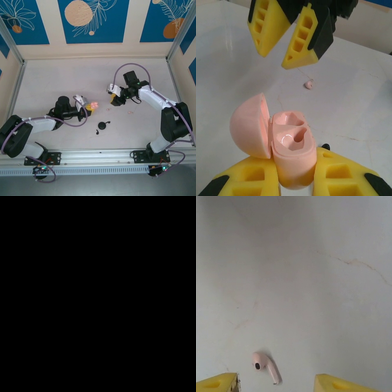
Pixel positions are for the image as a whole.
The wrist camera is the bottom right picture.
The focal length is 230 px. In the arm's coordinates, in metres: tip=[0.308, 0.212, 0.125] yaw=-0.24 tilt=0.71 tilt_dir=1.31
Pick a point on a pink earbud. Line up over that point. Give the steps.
Pink earbud: pixel (263, 360)
Spot straight below the gripper: (273, 371)
Error right in the image ≈ -0.009 m
Error up in the image ≈ 0.010 m
Image right, in the arm's axes = (cos(yaw), sin(yaw)) = (cos(-0.24), sin(-0.24)) = (0.971, -0.238)
Image up, in the arm's axes = (-sin(yaw), cos(yaw)) = (0.238, 0.971)
Move = error right * image right + error up * image up = -0.009 * (0.971, -0.238) + 0.010 * (0.238, 0.971) = (-0.006, 0.012) m
Goal = tip + move = (0.308, 0.212) + (-0.006, 0.012) = (0.302, 0.224) m
Distance to move = sqrt((-0.006)^2 + 0.012^2) = 0.013 m
Lined up before moving (within 0.02 m)? 0.013 < 0.02, so yes
